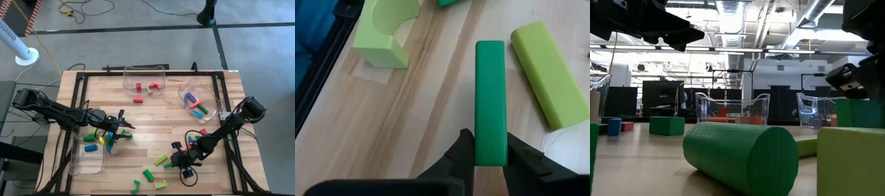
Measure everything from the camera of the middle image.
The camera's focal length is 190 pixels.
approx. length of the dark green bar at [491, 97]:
59mm
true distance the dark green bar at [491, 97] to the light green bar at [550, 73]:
59mm
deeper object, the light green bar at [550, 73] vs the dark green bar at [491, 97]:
The light green bar
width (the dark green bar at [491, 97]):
14mm
